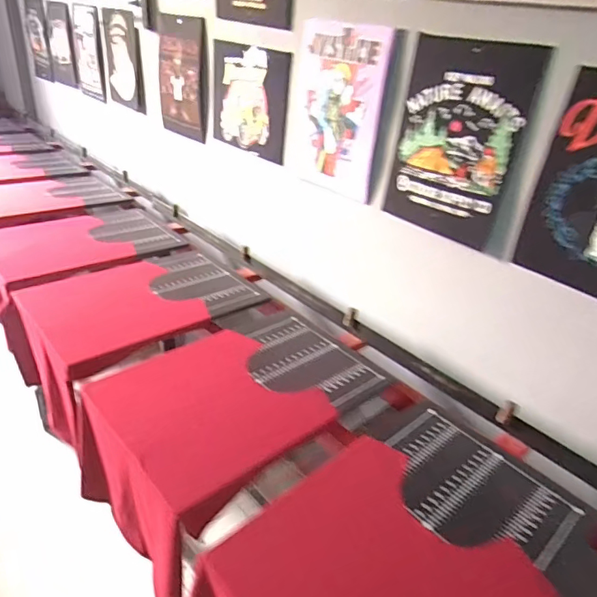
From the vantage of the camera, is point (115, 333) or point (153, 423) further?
point (115, 333)

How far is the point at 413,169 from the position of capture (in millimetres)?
1188

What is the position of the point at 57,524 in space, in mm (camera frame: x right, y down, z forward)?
(-907, 852, 1754)

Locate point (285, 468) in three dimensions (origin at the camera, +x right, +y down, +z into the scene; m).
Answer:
(-0.060, 0.767, 2.088)

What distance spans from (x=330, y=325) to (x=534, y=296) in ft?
1.866

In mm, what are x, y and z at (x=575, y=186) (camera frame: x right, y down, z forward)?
(532, -215, 900)

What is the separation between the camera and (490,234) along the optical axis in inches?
43.42

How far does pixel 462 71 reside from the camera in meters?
1.042

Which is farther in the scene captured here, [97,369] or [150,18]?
[150,18]

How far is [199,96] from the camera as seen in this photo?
1899mm

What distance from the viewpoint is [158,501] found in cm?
82.9

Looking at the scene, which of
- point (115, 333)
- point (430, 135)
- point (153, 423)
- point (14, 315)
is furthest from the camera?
point (14, 315)

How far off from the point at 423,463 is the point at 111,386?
679 mm

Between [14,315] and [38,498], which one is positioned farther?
[38,498]

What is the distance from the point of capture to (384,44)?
117.5cm

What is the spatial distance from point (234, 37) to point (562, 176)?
48.56 inches

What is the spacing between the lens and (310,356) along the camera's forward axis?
1.237 m

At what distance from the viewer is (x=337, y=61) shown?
1.294 meters

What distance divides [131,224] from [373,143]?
1.105m

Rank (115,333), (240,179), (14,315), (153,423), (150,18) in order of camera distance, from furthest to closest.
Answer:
(150,18) > (240,179) > (14,315) > (115,333) > (153,423)

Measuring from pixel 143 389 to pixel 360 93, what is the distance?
0.936m

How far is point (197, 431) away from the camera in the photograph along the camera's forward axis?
984 mm

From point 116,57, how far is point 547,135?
224.6cm
